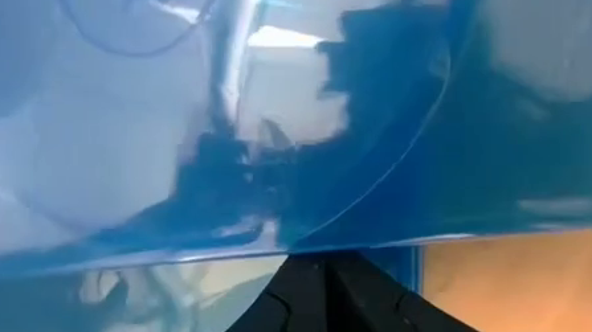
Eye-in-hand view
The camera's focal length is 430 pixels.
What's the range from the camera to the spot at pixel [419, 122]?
It's roughly 10.2 centimeters from the lens.
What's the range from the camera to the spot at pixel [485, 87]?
It's roughly 10.0 centimeters from the lens.
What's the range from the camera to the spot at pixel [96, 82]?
It's roughly 10.8 centimeters from the lens.
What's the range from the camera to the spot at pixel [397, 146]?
It's roughly 10.3 centimeters from the lens.
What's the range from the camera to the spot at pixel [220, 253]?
It's roughly 11.3 centimeters from the lens.
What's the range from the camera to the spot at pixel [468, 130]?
It's roughly 10.2 centimeters from the lens.
